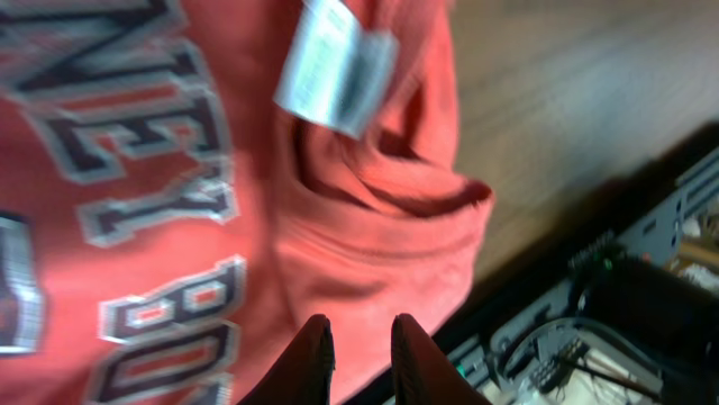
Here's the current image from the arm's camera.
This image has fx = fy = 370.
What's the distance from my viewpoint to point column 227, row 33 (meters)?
roughly 0.121 meters
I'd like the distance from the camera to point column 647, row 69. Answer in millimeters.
roughly 248 millimeters
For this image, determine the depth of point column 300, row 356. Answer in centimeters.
roughly 7.0 centimeters
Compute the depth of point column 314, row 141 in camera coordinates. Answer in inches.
roughly 5.4 inches
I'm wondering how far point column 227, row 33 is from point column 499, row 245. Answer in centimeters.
roughly 20.2 centimeters
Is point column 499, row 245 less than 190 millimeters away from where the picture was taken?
nope
